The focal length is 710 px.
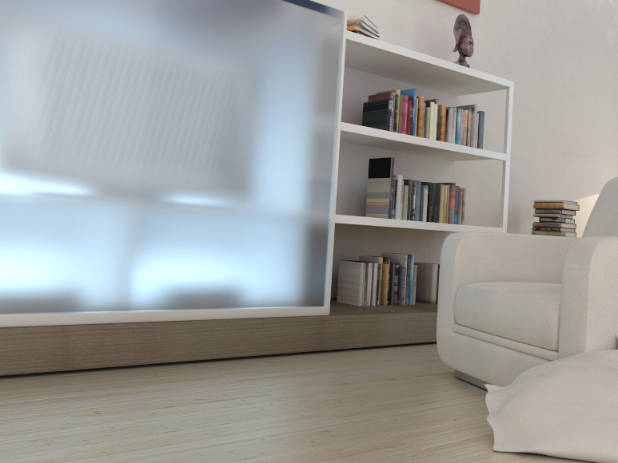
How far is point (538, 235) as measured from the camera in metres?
2.89

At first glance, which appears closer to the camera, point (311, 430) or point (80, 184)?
point (311, 430)

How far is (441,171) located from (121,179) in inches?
102

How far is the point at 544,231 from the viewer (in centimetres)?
490

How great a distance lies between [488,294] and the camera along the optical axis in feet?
8.24

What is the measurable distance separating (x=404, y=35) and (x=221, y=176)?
6.80 ft

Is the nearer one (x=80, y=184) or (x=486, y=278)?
(x=80, y=184)

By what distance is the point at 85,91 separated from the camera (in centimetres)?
251

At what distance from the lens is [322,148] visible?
317cm

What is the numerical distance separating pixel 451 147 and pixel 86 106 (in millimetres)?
2198

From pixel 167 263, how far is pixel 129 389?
0.57 meters

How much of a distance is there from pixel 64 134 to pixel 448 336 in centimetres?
161

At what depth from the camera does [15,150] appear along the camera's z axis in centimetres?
238

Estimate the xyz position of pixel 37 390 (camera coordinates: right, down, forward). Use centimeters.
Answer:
(-83, 49, 223)

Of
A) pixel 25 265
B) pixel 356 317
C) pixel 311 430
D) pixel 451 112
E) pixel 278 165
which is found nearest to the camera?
pixel 311 430

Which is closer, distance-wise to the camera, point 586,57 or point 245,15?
point 245,15

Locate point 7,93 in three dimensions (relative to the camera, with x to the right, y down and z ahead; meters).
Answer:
(-0.99, -0.45, 2.36)

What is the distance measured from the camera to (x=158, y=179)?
8.84 feet

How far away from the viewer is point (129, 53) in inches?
103

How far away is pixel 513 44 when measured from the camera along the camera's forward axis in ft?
16.7

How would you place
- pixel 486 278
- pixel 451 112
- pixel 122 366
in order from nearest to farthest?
pixel 122 366 < pixel 486 278 < pixel 451 112

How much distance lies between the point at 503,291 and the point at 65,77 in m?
1.68

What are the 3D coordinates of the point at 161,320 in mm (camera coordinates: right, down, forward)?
(-556, 335, 2723)
